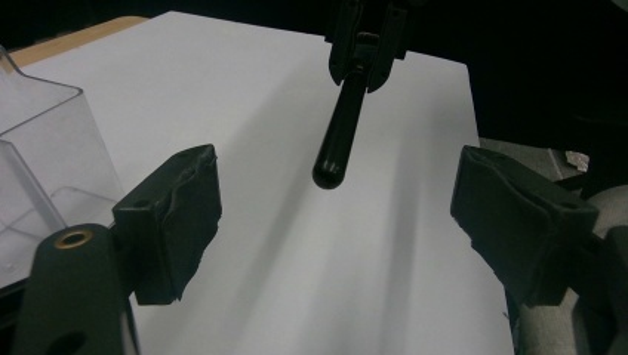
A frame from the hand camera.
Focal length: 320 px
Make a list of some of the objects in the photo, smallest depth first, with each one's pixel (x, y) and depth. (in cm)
- clear plastic container: [57, 170], 16.0 cm
- white paper sheet: [378, 262], 20.5 cm

